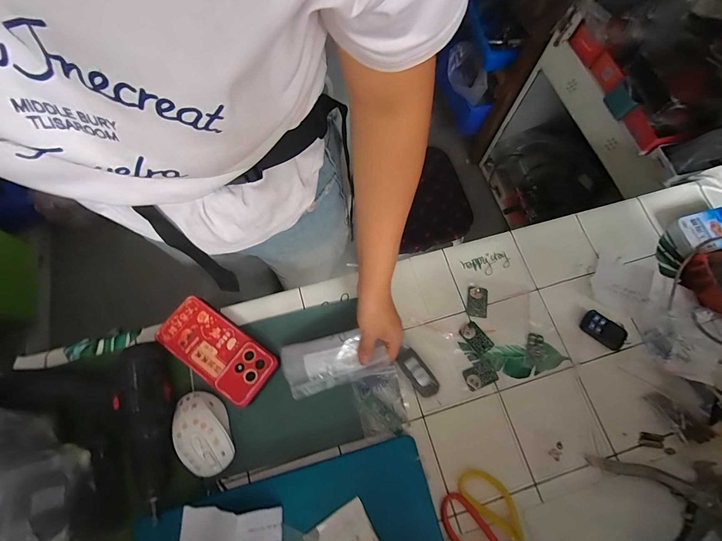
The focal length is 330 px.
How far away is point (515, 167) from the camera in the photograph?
127.1cm

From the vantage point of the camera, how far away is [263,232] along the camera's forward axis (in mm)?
383

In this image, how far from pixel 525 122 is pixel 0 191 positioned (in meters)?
1.874

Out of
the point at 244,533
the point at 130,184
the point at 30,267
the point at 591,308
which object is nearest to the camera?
the point at 130,184

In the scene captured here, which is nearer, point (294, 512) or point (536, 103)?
point (294, 512)

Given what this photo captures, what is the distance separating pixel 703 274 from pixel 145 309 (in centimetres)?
142.9

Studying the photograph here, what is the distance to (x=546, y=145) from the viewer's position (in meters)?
1.261

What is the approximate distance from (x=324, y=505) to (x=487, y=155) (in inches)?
50.95

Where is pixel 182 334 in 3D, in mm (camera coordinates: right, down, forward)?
(-241, 87, 452)

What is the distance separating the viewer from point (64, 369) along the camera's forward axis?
1.460 ft

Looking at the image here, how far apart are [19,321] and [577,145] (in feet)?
6.344

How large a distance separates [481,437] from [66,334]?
1.395 metres

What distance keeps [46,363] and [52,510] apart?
205 millimetres

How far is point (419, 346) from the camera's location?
479 millimetres

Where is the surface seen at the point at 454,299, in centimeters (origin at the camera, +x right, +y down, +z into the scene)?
(14.2, 4.4, 50.7)

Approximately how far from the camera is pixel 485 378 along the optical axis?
471 millimetres

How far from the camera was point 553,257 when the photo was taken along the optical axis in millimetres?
526

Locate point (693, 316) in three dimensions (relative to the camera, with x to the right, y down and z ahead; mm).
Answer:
(484, 67, 487)

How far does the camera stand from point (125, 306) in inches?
45.50

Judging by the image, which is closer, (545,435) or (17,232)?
(545,435)

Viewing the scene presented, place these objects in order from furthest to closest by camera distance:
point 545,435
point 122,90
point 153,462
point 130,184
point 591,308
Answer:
point 591,308, point 545,435, point 153,462, point 130,184, point 122,90

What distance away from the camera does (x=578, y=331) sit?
493mm

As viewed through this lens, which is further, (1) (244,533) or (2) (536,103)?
(2) (536,103)
